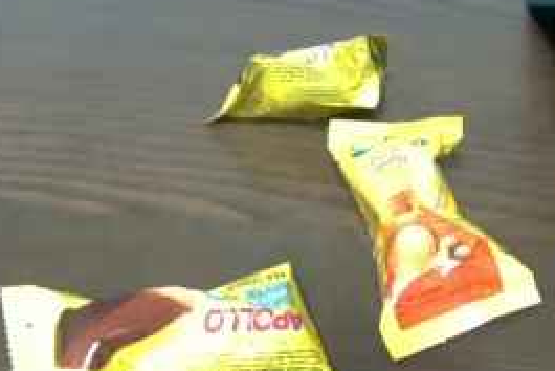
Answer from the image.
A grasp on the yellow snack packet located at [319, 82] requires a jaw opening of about 37 mm.
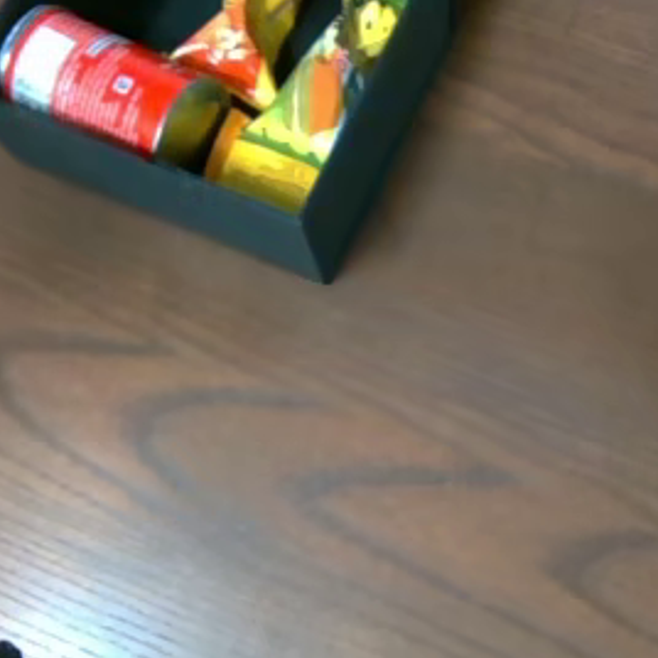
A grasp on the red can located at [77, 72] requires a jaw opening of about 50 mm.
